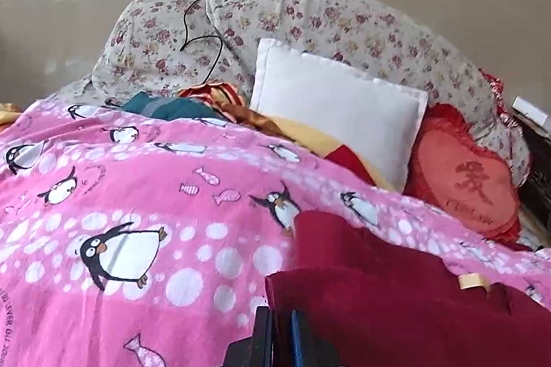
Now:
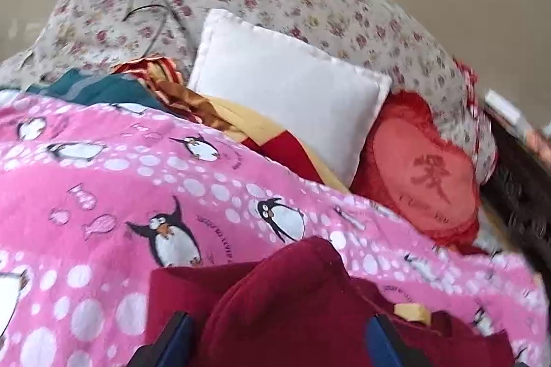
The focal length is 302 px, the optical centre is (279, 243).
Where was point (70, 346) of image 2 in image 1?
[216, 282]
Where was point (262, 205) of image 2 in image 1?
[343, 196]
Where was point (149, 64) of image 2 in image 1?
[212, 88]
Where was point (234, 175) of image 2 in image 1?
[317, 173]
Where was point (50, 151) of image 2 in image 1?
[160, 146]
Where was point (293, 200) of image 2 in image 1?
[365, 195]
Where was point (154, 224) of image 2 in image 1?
[271, 199]
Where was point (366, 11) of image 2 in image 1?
[398, 32]
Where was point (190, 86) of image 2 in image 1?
[252, 108]
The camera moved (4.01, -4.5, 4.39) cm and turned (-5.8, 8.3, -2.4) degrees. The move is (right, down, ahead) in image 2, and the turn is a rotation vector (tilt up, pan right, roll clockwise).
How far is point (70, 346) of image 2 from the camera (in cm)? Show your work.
Same point in image 1: (216, 282)
Lens distortion: too large to triangulate
Estimated depth: about 10.9 cm
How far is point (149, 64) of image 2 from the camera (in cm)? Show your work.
Same point in image 1: (212, 88)
Lens distortion: too large to triangulate
Estimated depth: about 44.4 cm
